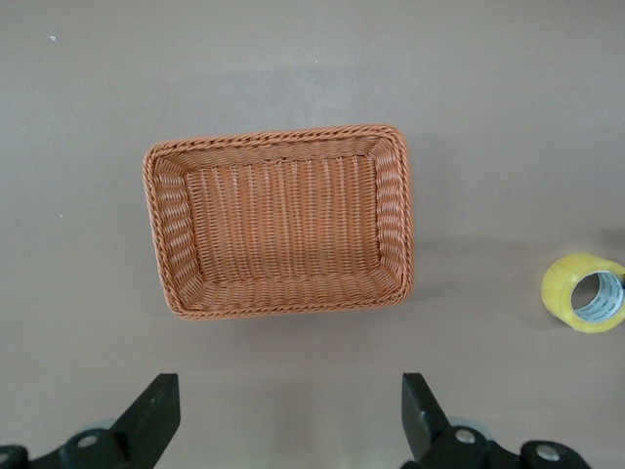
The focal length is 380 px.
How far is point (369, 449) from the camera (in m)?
0.621
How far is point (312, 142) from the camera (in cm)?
47.5
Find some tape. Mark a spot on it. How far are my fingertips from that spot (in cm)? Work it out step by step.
Where the fingertips would meet: at (291, 381), depth ≈ 16.4 cm
Tape: at (571, 284), depth ≈ 53.8 cm
Forward = object depth - fingertip depth = 53.8 - 16.4 = 37.4 cm
Right of the fingertips ≈ 37.7 cm
Down from the fingertips ≈ 0.4 cm
Distance = √(forward² + right² + down²) = √(37.4² + 37.7² + 0.4²) = 53.1 cm
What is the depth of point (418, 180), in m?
0.544
